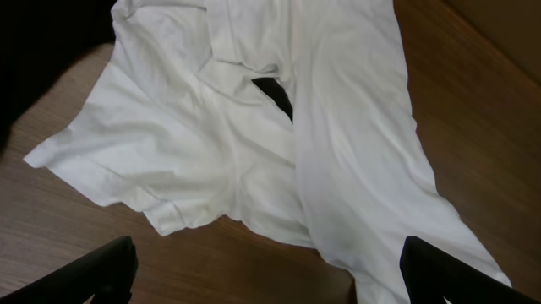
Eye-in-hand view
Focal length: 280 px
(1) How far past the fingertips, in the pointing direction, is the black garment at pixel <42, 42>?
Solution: about 19.1 cm
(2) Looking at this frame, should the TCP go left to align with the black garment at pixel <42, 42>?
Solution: yes
